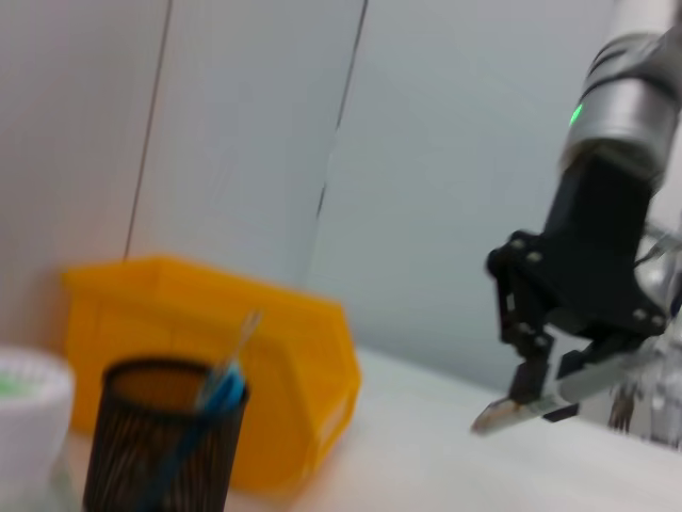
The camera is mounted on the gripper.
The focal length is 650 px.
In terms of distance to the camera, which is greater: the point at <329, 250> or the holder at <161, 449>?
The point at <329, 250>
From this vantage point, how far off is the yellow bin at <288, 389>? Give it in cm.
45.2 cm
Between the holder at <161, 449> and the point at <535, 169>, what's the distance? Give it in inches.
27.8 in
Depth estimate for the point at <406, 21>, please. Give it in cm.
91.5 cm
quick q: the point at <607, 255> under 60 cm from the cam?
Yes
